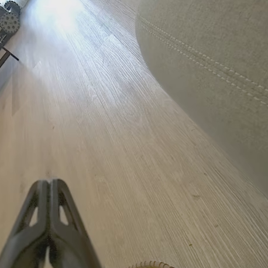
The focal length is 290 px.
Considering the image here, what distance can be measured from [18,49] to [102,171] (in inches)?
78.21

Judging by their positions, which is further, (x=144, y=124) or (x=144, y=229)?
(x=144, y=124)

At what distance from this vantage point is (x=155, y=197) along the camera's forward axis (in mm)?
682

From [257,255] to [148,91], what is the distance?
1.698 feet

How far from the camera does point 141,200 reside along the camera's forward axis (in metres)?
0.704

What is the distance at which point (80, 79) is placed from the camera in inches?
49.13

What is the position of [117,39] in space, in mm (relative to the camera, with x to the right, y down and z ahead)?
(-67, -375, 1197)

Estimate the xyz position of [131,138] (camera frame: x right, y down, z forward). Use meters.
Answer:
(-0.009, 0.013, 0.838)

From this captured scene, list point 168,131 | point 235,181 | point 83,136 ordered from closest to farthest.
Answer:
1. point 235,181
2. point 168,131
3. point 83,136

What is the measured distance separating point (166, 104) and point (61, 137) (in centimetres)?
46.7

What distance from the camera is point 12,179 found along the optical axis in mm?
1219

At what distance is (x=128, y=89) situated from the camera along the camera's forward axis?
0.968 meters

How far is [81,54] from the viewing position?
4.528 feet

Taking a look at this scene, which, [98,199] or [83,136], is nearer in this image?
[98,199]

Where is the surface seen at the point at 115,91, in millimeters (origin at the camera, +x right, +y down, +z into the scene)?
(-63, -143, 1015)

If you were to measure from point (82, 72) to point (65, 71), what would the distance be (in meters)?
0.188

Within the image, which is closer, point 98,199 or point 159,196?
point 159,196

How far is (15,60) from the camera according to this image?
7.474 feet

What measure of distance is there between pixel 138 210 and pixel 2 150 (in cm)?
106.9

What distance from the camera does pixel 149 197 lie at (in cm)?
69.3

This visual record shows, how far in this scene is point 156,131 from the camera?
79.0cm

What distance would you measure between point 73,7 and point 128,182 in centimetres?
146.4

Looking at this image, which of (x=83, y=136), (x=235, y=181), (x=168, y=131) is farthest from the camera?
(x=83, y=136)
